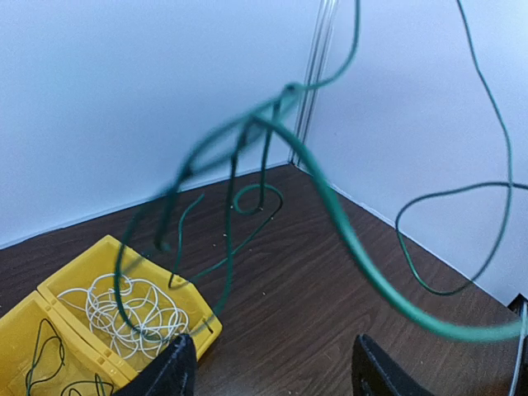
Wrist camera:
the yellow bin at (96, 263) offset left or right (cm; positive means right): -21.9
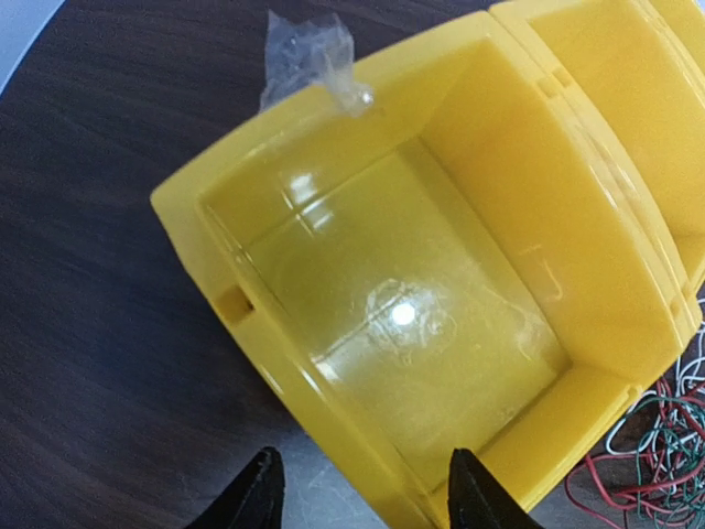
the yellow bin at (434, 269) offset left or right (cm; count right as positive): 3.1
